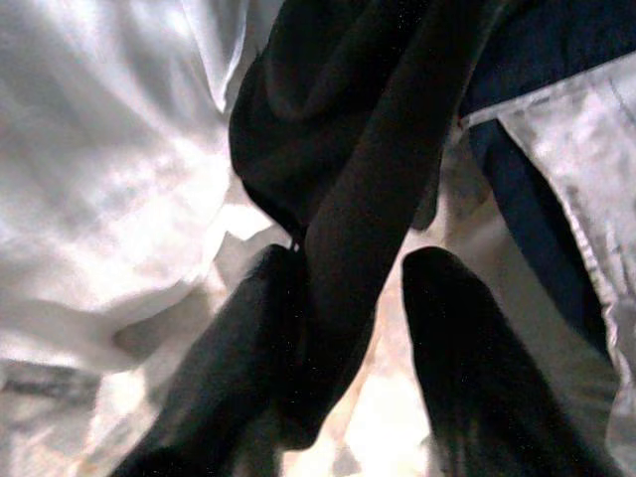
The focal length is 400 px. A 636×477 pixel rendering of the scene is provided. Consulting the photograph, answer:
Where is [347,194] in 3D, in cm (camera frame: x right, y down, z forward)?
(0.6, -0.8, 8.2)

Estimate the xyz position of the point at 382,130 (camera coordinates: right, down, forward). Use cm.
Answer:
(1.2, -2.0, 7.8)

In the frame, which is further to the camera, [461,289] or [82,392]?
[82,392]

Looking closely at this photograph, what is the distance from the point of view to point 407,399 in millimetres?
725

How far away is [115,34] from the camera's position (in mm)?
236

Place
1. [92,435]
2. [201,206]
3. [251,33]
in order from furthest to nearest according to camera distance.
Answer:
[92,435] → [201,206] → [251,33]

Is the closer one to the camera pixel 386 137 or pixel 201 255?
pixel 386 137

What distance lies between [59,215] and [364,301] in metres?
0.337

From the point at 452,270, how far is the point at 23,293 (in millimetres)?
418

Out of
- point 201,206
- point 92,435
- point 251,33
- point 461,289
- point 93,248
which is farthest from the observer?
point 92,435

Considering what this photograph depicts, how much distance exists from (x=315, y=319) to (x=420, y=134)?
41 mm

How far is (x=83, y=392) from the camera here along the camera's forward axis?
26.50 inches

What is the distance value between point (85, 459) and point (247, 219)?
0.469 meters

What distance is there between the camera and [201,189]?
454mm

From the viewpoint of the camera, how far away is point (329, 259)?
82 mm

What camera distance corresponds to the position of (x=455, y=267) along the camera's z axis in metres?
0.079

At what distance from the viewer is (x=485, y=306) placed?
0.071 metres

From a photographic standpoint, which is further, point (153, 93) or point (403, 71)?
point (153, 93)

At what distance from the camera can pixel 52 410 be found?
0.663 m

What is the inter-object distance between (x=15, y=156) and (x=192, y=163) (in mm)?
144

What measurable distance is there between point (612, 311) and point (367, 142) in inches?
8.28

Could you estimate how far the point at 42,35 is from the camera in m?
0.214

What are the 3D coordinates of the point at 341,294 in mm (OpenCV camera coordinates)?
(4, 12, 78)
